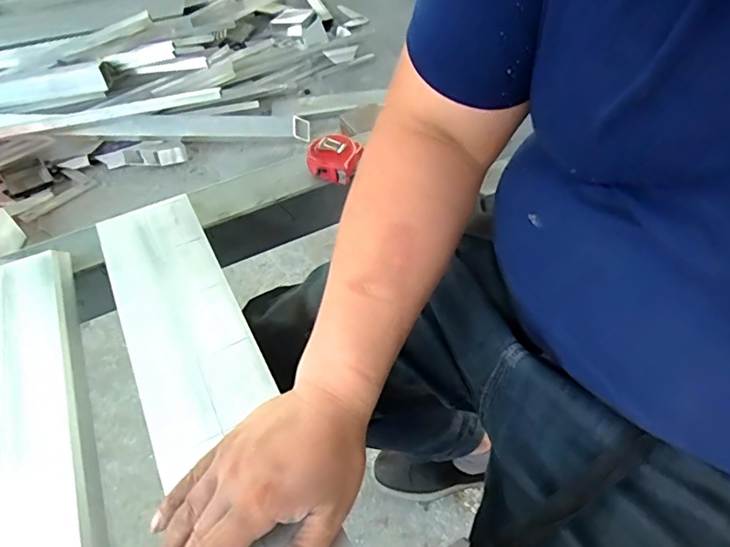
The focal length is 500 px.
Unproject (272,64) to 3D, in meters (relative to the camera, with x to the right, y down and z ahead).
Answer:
(-0.330, -0.748, 1.774)

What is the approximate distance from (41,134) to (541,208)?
4.921 feet

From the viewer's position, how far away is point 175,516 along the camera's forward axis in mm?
321

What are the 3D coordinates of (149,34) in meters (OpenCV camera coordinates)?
(-0.748, -0.832, 1.724)

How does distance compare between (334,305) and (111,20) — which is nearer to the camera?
(334,305)

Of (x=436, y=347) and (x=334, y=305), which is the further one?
(x=436, y=347)

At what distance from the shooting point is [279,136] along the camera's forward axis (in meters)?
1.481

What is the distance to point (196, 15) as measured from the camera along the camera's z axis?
1.913 metres

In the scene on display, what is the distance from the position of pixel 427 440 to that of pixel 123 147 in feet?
4.138

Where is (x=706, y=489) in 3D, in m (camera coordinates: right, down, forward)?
(0.216, 0.137, 0.314)

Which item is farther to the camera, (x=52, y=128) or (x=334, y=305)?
(x=52, y=128)

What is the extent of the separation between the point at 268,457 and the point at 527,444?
205 millimetres

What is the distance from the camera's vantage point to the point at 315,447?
0.311 meters

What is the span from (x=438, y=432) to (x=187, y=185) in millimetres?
1090

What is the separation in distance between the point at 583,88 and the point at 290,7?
7.140ft

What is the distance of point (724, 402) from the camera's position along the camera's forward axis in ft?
0.865

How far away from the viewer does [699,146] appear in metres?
0.217

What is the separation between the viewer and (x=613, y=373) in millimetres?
310

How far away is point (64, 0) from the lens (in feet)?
5.915

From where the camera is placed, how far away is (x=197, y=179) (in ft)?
4.664

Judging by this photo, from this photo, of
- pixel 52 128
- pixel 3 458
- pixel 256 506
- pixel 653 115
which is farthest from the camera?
pixel 52 128

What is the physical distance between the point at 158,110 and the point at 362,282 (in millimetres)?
1321

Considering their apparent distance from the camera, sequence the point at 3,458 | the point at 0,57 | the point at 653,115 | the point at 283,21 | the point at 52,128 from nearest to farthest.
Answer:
the point at 653,115, the point at 3,458, the point at 52,128, the point at 0,57, the point at 283,21
